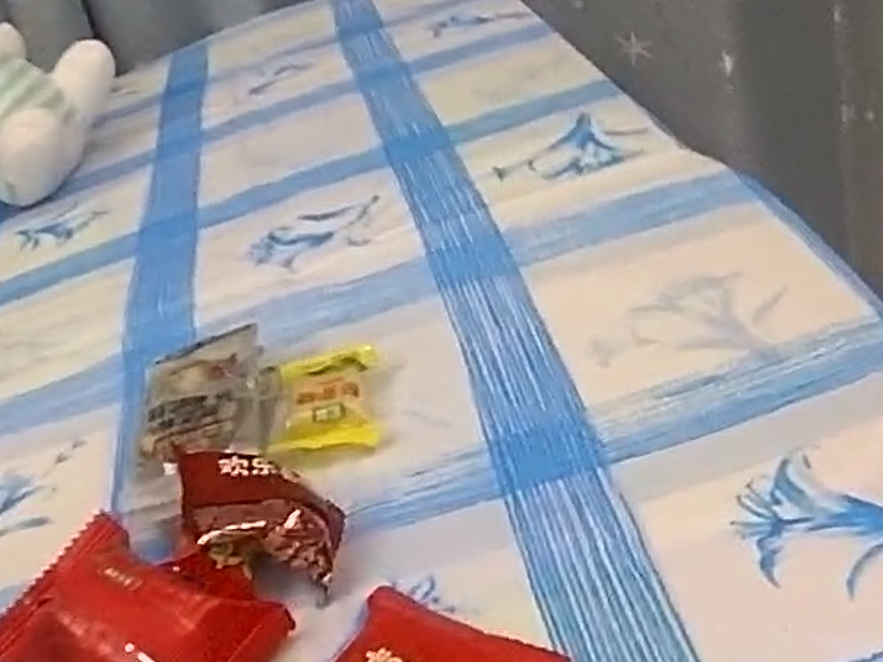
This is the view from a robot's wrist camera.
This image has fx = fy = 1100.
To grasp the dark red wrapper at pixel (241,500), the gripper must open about 2.6 cm.
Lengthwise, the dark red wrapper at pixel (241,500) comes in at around 4.3 cm.
